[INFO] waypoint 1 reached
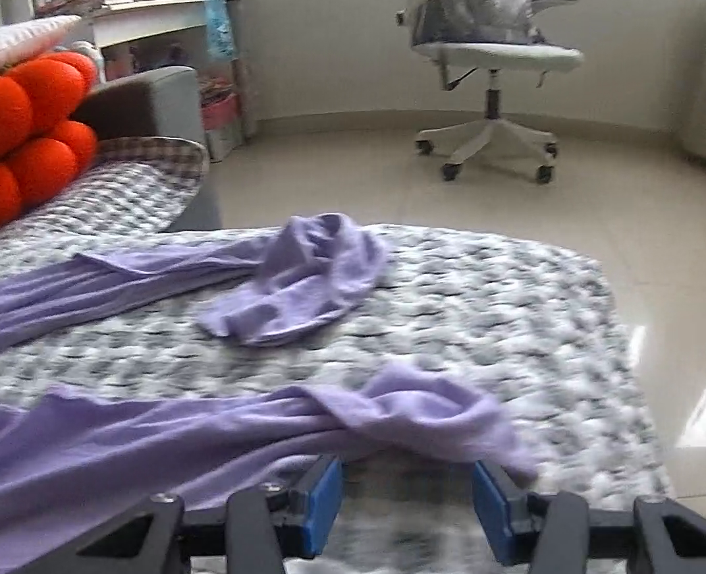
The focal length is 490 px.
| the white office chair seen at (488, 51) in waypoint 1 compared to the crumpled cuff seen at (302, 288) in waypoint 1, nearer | The crumpled cuff |
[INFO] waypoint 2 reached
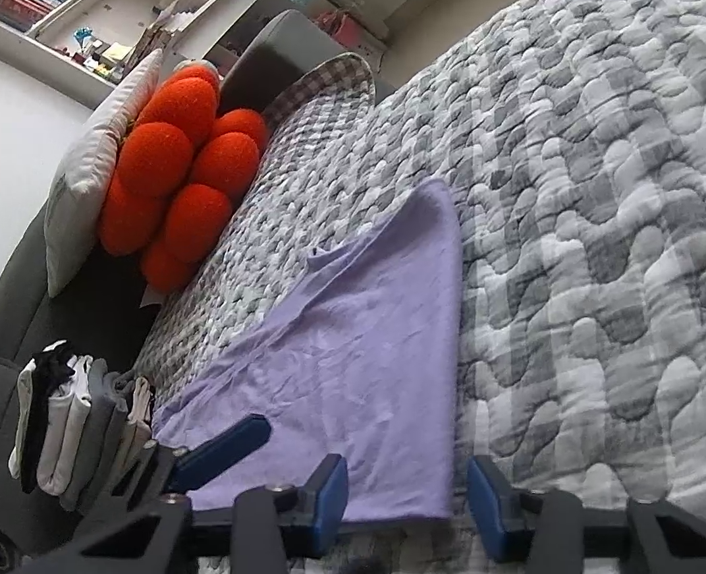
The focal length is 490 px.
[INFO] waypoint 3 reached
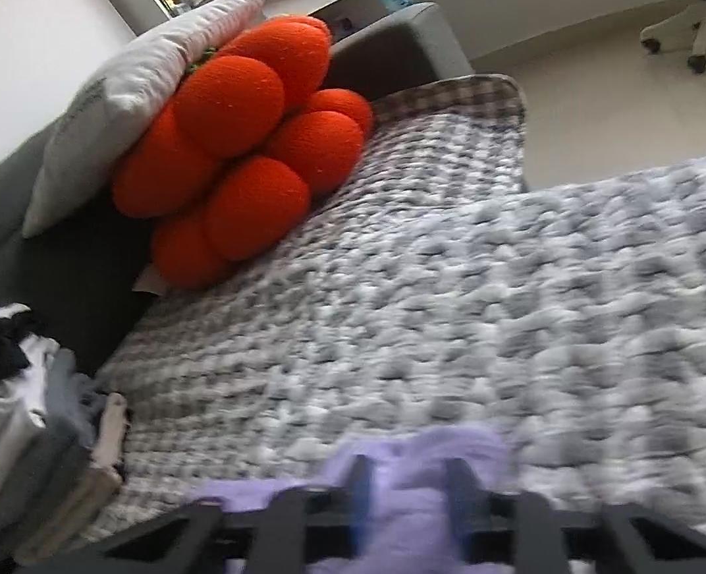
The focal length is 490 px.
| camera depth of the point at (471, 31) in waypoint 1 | 145.3 centimeters |
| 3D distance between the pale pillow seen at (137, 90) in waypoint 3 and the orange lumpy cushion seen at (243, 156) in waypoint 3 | 16.1 centimeters |
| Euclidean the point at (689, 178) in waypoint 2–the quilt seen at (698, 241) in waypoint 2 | 2.8 centimeters |
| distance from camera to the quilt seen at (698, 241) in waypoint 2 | 12.6 centimeters |
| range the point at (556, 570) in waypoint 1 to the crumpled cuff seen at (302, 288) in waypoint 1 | 27.0 centimeters |
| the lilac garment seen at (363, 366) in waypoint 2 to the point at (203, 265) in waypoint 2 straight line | 63.0 centimeters |
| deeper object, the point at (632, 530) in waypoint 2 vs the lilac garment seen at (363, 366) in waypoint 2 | The lilac garment seen at (363, 366) in waypoint 2 |
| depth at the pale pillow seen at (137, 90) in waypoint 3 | 49.2 centimeters |
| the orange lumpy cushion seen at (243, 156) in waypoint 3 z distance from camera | 59.2 centimeters |
